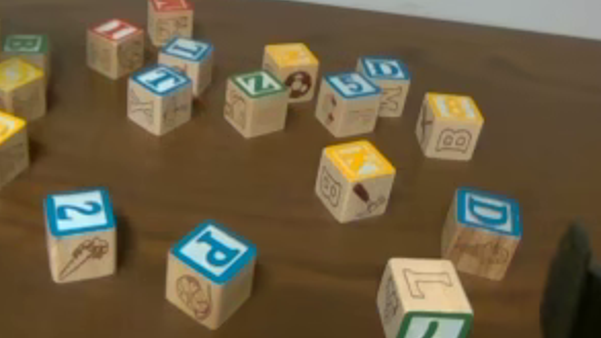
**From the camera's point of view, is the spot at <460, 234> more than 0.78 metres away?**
No

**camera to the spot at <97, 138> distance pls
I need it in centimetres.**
40.1 centimetres

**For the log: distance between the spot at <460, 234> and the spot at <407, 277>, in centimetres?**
5.4 centimetres

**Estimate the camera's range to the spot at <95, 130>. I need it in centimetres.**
40.7 centimetres

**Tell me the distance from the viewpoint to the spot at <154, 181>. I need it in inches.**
14.9 inches

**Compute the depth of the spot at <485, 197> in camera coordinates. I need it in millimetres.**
362 millimetres

